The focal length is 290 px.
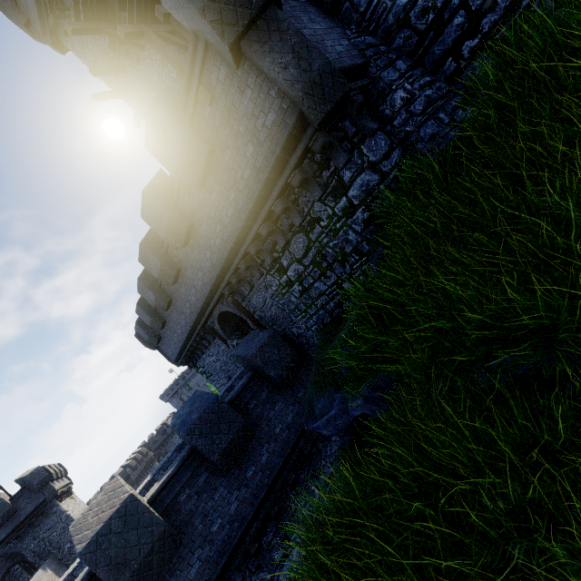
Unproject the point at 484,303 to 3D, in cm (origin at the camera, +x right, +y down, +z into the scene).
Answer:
(185, 13, 277)

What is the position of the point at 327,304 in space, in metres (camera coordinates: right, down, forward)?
(1.16, 0.45, 9.20)

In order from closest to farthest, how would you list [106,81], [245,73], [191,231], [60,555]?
[245,73] < [191,231] < [106,81] < [60,555]

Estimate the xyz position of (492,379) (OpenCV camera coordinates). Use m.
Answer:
(2.02, 0.88, 2.90)

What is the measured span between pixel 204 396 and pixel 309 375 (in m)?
3.96

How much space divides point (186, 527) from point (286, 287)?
717cm

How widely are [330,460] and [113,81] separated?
20.5 meters

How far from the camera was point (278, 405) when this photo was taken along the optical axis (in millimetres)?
10102

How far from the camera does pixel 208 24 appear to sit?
16.5 feet

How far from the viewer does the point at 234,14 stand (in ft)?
16.5

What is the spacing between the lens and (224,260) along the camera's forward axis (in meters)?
9.91

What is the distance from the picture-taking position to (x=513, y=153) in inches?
140

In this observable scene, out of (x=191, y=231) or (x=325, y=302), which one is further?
(x=191, y=231)

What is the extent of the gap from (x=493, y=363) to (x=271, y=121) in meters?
5.82

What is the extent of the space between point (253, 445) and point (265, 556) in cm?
290

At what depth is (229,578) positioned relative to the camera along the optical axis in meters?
7.57

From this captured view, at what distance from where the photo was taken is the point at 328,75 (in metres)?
5.30

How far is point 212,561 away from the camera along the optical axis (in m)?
7.53

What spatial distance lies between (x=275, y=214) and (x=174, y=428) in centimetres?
687

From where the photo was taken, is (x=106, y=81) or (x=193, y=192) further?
(x=106, y=81)

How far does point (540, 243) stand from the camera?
101 inches

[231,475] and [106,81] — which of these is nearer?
[231,475]

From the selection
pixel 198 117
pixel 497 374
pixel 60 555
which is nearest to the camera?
pixel 497 374
